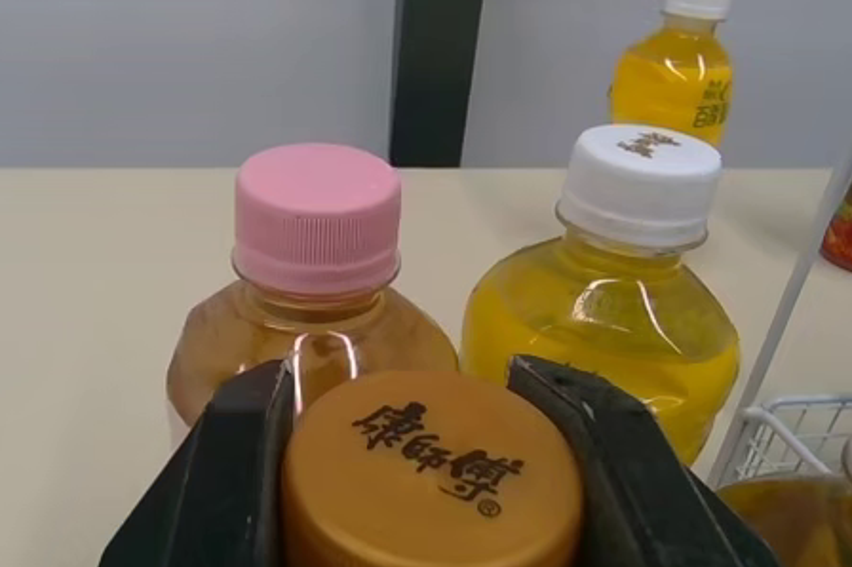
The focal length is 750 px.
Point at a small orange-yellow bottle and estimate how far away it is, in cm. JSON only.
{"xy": [432, 489], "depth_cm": 7.1}
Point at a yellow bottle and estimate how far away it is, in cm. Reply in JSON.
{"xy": [672, 82], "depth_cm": 37.9}
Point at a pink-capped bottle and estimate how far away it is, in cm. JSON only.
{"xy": [312, 301], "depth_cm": 12.8}
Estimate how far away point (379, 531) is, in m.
0.066
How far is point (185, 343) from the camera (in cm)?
15.0
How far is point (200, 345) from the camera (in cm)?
14.5
